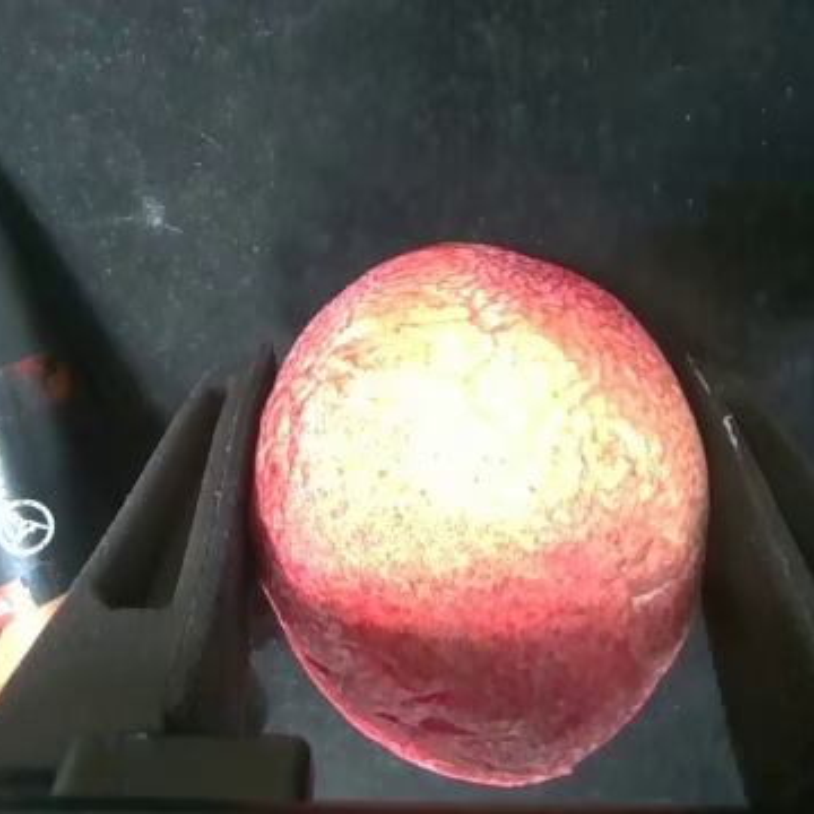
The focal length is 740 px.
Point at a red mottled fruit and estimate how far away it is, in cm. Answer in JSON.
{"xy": [480, 507], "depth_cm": 9.0}
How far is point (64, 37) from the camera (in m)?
0.108
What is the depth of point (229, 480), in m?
0.101
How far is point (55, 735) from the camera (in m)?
0.070
